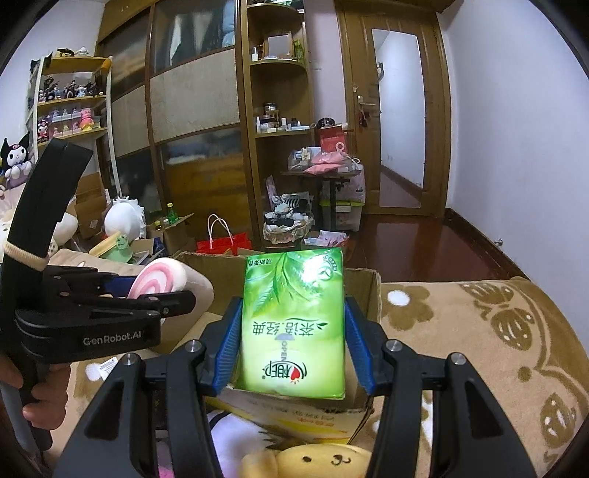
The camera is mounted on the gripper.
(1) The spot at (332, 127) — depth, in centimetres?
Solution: That's 140.0 centimetres.
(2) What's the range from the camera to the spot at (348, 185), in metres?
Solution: Looks like 1.345 metres.
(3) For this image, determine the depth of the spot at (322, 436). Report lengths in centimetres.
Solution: 13.1 centimetres or so.
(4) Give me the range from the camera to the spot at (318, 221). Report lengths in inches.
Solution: Approximately 58.2 inches.
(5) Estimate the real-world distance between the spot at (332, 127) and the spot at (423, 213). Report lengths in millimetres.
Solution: The distance is about 1103 millimetres.
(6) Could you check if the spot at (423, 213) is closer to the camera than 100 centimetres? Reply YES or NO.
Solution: NO
